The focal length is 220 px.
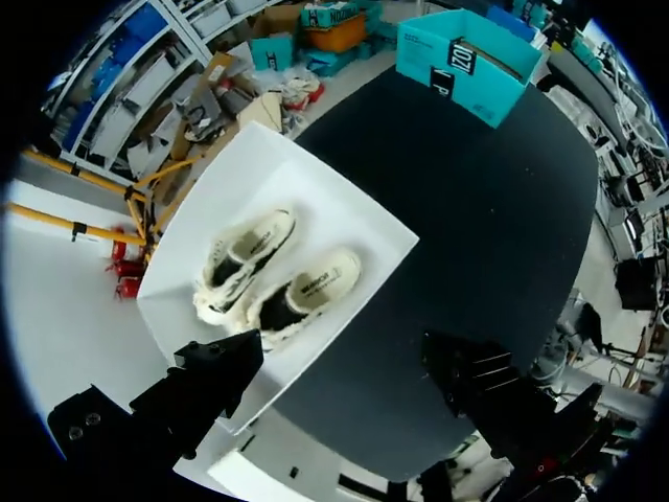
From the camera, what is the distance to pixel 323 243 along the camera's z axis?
37.2 cm

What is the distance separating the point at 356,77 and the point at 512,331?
176.8cm

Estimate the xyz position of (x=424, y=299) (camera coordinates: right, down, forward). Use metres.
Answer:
(0.138, 0.070, 0.342)

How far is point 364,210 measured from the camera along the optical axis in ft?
0.956

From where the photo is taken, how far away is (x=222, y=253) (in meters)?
0.324

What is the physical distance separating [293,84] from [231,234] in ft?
4.513

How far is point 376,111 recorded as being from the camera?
0.393m

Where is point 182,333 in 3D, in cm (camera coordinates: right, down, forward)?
(-29.2, 14.0, 31.3)

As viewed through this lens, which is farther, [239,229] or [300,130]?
[300,130]

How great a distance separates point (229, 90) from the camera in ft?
3.632

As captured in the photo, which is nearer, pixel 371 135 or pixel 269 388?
pixel 269 388

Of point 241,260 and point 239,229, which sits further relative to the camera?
point 239,229

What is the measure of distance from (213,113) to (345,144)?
49.04 inches

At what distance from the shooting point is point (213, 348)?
71 millimetres

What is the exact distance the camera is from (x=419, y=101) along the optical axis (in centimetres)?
38.2

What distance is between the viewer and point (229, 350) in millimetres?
73

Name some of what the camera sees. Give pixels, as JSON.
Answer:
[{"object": "white box", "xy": [345, 200]}]

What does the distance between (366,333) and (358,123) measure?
15.84 inches
